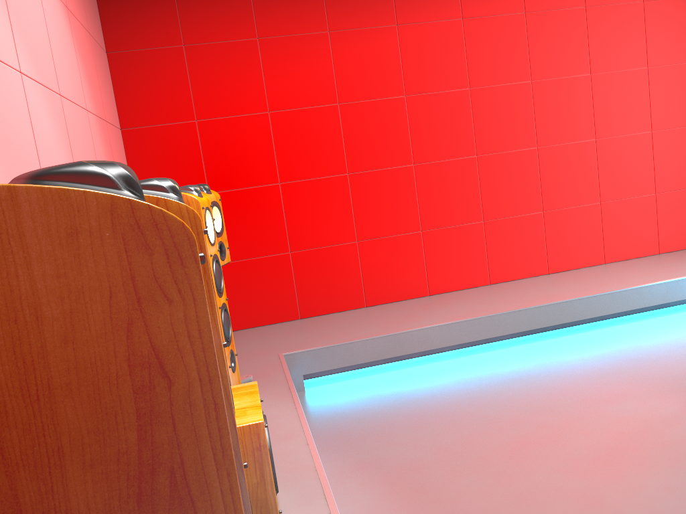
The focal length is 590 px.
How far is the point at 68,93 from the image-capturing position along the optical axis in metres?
2.66

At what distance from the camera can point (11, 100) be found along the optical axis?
1.88m

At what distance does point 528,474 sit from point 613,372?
117cm

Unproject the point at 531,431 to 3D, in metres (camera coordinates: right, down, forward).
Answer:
(0.85, 0.79, 2.69)

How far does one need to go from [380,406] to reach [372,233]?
154 cm

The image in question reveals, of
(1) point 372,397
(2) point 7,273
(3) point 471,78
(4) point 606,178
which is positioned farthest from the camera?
(4) point 606,178

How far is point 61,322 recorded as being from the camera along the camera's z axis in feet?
1.35

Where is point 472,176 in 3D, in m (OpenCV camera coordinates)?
(0.98, -0.61, 4.49)

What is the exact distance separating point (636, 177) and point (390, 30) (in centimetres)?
230

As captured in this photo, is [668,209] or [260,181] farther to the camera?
[668,209]

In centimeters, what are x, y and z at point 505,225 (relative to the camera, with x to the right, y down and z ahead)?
(126, -25, 459)

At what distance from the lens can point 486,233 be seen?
4565mm

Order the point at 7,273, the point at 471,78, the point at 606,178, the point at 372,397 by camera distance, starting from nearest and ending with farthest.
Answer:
the point at 7,273
the point at 372,397
the point at 471,78
the point at 606,178

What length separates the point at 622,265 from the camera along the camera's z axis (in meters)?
4.67

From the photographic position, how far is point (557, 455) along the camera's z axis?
2.45m

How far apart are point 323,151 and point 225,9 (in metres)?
1.16

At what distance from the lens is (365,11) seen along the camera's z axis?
4198mm

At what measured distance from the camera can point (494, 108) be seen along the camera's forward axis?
4.47 meters

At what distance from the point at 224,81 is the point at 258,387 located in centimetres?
217

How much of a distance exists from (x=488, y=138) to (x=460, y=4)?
38.8 inches

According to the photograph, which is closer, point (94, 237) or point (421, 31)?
point (94, 237)

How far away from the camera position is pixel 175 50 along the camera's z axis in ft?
13.1

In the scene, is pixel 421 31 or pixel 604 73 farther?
pixel 604 73
